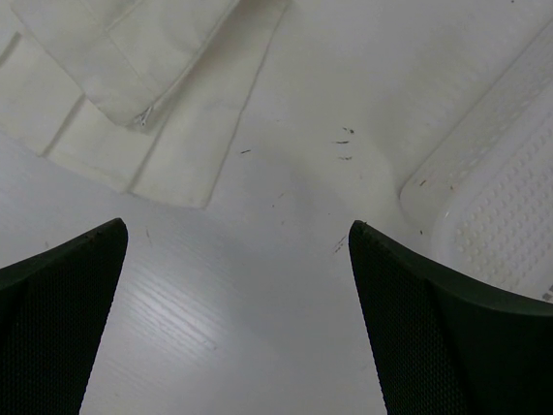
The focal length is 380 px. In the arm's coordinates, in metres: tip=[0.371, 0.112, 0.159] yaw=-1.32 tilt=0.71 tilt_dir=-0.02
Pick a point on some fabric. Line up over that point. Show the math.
Fabric: pixel (121, 68)
Where the gripper would land: (201, 170)
Offset right in the image ≈ -0.050 m
Offset up in the image ≈ 0.070 m
Image right, in the arm's axes = (cos(yaw), sin(yaw)) = (cos(-1.32), sin(-1.32)) = (0.248, -0.969)
Image up, in the arm's axes = (-sin(yaw), cos(yaw)) = (0.969, 0.248)
Move = offset right * image right + offset up * image up = -0.050 * (0.248, -0.969) + 0.070 * (0.969, 0.248) = (0.055, 0.066) m
New position = tip + move = (0.371, 0.112) + (0.055, 0.066) = (0.426, 0.178) m
Length of the move = sqrt(0.055^2 + 0.066^2) = 0.086 m
Already lined up (within 0.02 m)? 0.086 >= 0.02, so no
